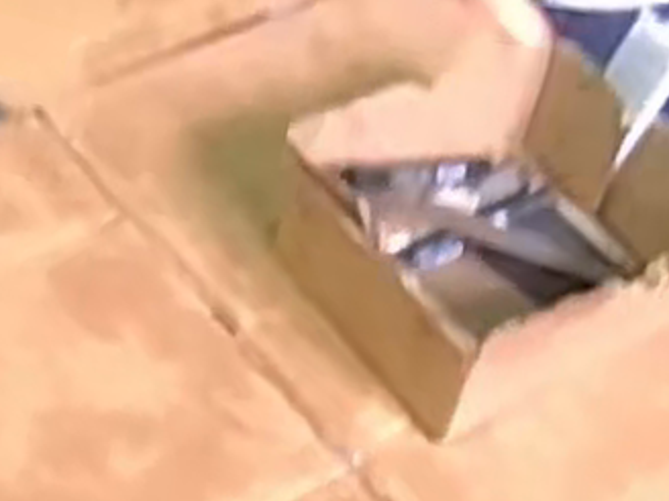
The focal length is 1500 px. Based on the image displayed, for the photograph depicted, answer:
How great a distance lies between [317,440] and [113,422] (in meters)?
0.104

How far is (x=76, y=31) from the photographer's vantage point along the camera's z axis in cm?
94.6

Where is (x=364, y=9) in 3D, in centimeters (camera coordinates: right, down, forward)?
(2.1, -17.0, 105.4)

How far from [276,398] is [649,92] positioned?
0.269 metres

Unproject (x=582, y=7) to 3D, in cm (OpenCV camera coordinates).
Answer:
(21.9, -21.6, 133.9)

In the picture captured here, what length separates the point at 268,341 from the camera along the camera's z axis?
813 mm

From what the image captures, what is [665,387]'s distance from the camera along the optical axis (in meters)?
0.846

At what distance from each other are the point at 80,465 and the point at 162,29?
0.331 meters

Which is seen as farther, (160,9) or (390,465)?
(160,9)

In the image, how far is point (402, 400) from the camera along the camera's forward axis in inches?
30.84

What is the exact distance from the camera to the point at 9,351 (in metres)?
0.779

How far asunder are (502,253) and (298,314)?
12.1 centimetres

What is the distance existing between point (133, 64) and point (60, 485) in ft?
1.022

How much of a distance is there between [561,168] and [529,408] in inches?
6.42

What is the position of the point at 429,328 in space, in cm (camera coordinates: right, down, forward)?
(4.5, 3.8, 74.1)

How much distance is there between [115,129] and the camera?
2.952 ft

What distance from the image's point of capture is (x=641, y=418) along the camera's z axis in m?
0.826

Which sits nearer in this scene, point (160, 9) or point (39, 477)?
point (39, 477)

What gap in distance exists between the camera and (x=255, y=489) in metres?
0.749

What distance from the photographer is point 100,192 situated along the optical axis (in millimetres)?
866
